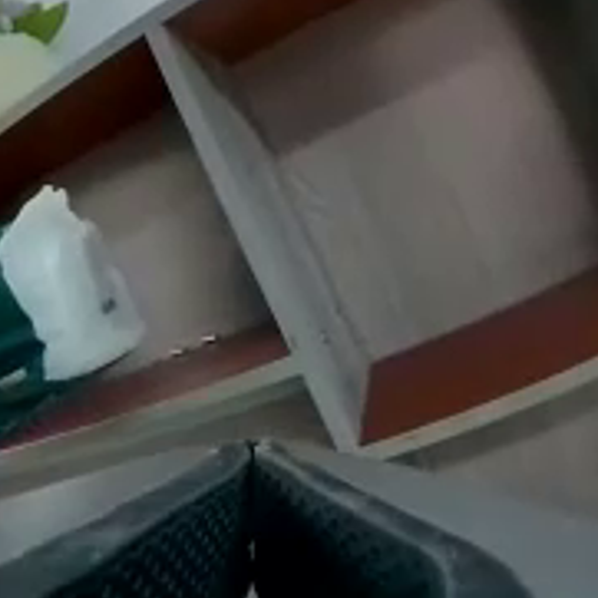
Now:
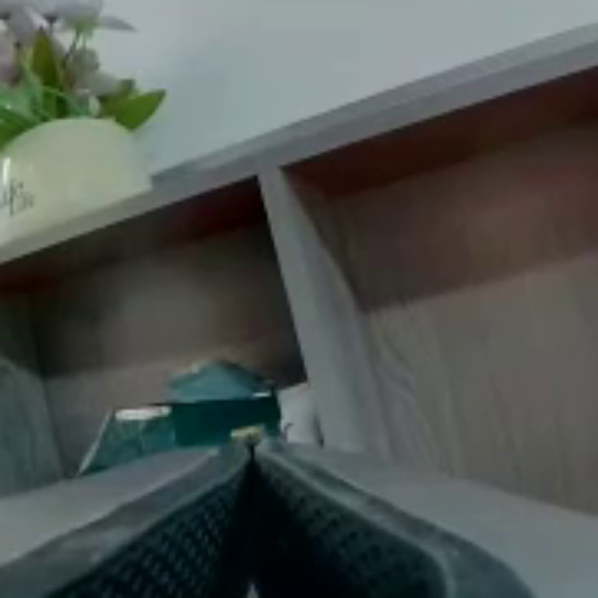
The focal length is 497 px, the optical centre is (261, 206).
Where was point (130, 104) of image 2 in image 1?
[39, 20]
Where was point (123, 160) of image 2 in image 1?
[40, 66]
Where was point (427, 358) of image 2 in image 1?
[339, 187]
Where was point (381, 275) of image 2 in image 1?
[285, 123]
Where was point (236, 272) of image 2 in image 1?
[157, 148]
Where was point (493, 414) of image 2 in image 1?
[406, 226]
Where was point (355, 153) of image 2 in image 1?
[225, 3]
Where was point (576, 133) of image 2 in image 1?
out of view
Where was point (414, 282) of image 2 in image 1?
[315, 123]
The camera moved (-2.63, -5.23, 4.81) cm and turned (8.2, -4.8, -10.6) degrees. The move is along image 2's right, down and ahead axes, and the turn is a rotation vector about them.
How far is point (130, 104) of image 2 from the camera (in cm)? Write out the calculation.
In image 1: (39, 20)
Lens distortion: too large to triangulate
Depth ≈ 38.7 cm
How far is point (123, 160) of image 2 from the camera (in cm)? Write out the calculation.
In image 1: (40, 66)
Lens distortion: too large to triangulate
Depth ≈ 34.2 cm
